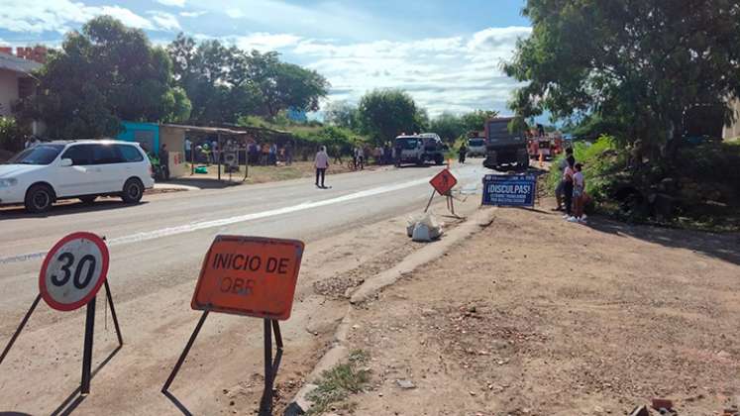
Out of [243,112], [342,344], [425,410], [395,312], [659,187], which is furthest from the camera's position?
[243,112]

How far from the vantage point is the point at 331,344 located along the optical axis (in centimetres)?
562

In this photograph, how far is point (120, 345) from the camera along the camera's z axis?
567 cm

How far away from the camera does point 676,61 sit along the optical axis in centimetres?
1564

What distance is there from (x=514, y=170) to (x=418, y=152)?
27.9 feet

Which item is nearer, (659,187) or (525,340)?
(525,340)

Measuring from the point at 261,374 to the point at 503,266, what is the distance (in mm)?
4660

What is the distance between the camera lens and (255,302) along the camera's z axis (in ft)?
15.3

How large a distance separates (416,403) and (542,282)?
4.03m

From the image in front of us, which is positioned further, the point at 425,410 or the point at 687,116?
the point at 687,116

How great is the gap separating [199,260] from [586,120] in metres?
14.2

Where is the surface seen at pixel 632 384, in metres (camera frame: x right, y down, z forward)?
(1.92, 1.29, 4.62)

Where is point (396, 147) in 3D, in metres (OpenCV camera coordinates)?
(1.76, -4.00, 41.47)

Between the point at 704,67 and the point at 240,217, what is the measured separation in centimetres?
1239

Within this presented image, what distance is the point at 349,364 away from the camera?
16.1 ft

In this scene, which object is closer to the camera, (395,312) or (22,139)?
(395,312)

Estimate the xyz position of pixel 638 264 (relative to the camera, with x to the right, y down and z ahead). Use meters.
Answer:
(4.07, 0.86, 9.57)

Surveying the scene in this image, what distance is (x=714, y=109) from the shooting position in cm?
1789

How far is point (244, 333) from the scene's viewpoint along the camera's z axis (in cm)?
615

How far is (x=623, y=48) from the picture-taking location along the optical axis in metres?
17.3

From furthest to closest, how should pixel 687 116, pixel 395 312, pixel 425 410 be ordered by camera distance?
pixel 687 116 → pixel 395 312 → pixel 425 410

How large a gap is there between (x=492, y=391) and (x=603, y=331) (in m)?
1.89

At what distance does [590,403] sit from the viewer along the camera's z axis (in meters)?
4.30
